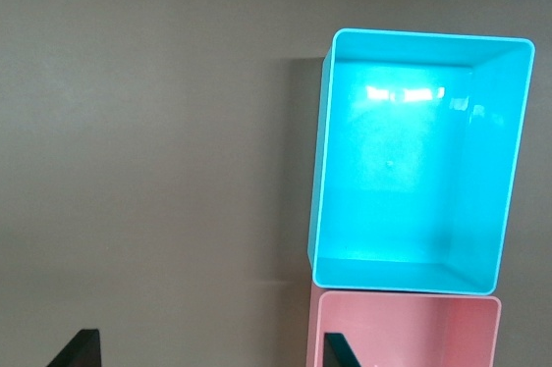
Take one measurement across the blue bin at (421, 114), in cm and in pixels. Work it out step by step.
Physical size ≈ 32.5 cm
Edge pixels: (409, 290), (430, 34)
Size in the image = √((430 − 409)² + (290 − 34)²) = 257 px
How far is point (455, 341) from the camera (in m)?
0.58
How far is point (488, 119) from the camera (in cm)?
51.7
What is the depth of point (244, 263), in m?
0.59
